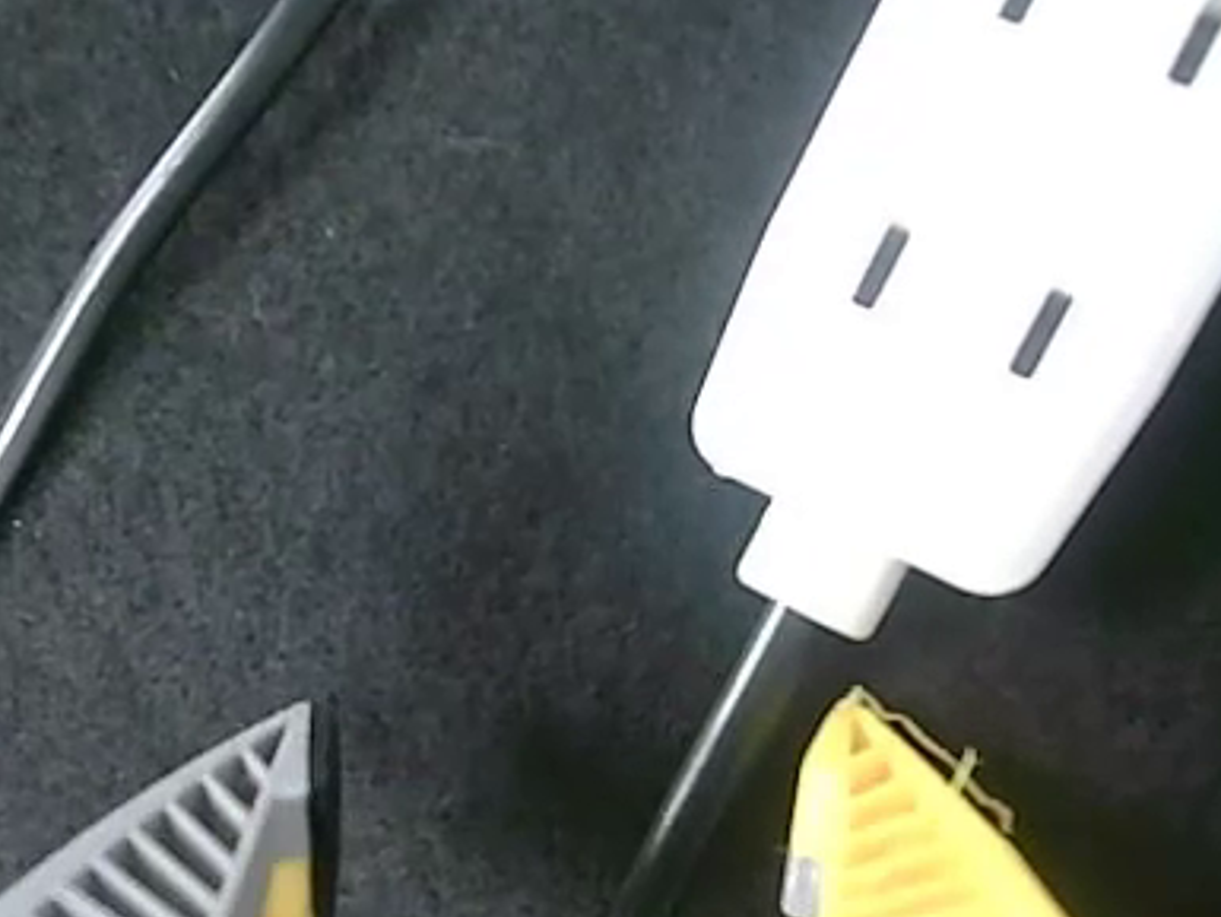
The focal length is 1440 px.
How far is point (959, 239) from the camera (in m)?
0.105
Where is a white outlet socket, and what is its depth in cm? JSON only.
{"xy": [1035, 201], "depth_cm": 10.3}
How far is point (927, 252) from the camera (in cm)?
10.6
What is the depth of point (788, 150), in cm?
12.6
